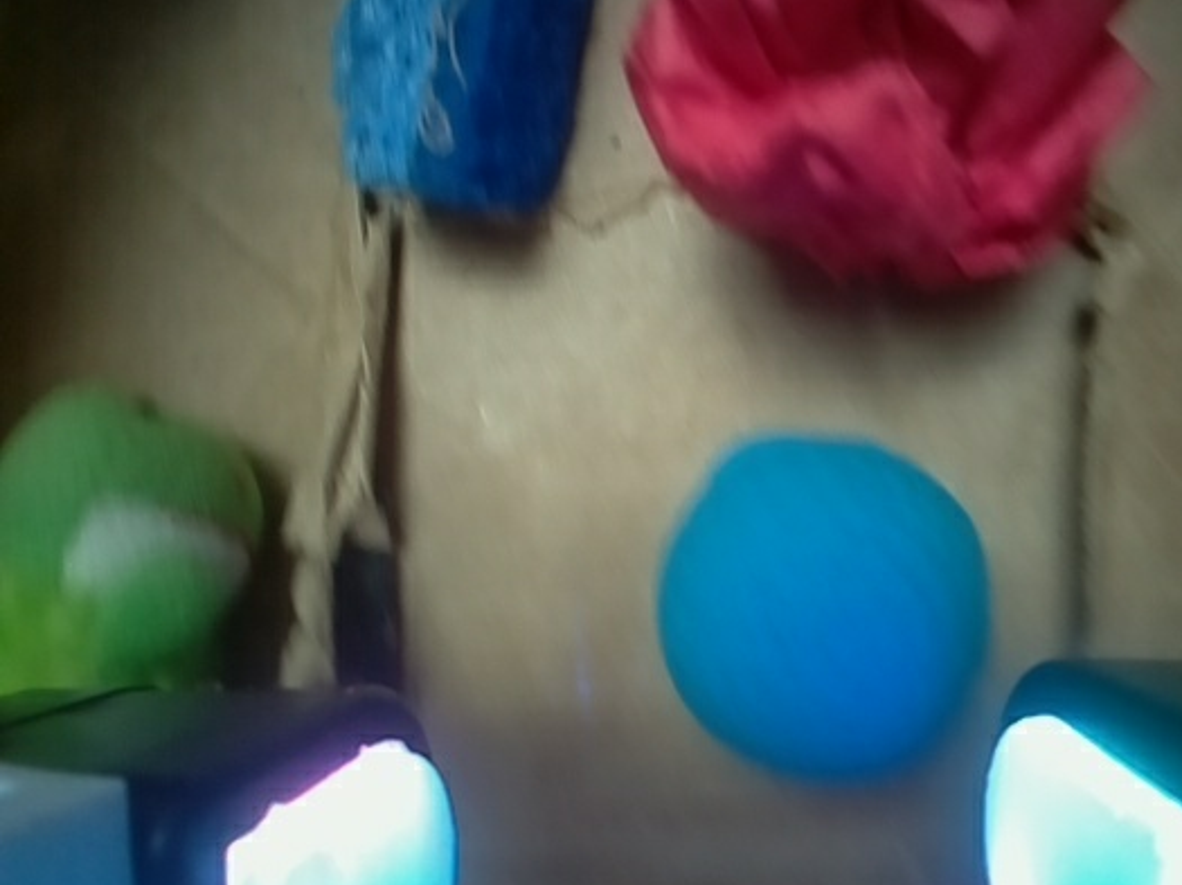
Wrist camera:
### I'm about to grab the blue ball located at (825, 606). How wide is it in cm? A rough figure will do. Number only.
4

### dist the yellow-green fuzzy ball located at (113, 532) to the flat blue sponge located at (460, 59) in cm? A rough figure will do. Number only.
7

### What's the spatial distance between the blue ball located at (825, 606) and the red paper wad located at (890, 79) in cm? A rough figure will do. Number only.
5

